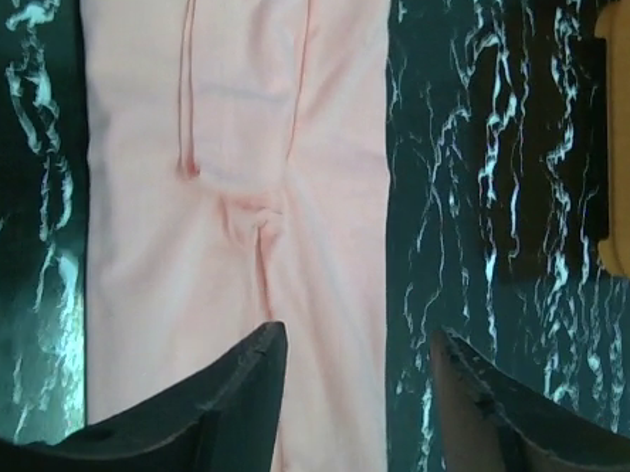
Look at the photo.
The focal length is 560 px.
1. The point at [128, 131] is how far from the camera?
33.0cm
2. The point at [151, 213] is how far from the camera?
33.5cm
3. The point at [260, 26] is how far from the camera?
37.0cm
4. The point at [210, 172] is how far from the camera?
35.4cm
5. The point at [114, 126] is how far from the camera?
32.6cm
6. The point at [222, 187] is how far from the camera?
35.8cm
